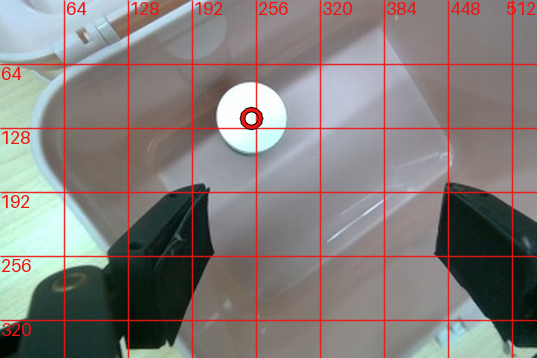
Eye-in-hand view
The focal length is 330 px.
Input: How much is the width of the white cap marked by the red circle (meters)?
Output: 0.040
